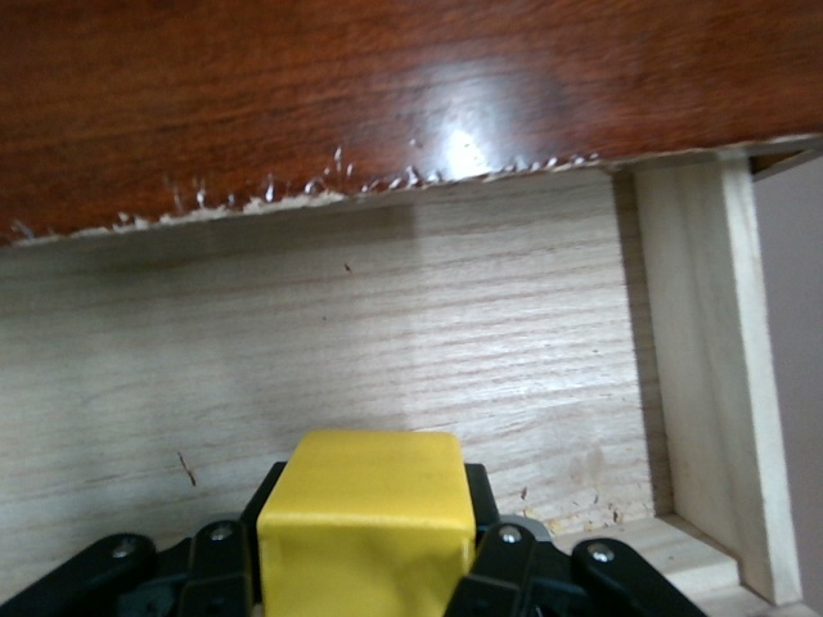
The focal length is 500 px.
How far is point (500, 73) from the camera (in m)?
0.115
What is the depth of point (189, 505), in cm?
19.1
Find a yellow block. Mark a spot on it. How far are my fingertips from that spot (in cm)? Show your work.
Where the fingertips would meet: at (381, 491), depth ≈ 16.4 cm
Yellow block: at (367, 519), depth ≈ 10.6 cm
Forward = object depth − fingertip depth = 10.6 − 16.4 = -5.8 cm
Right of the fingertips ≈ 0.1 cm
Down from the fingertips ≈ -1.5 cm
Distance = √(forward² + right² + down²) = √((-5.8)² + 0.1² + (-1.5)²) = 6.0 cm
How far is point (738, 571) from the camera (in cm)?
18.0
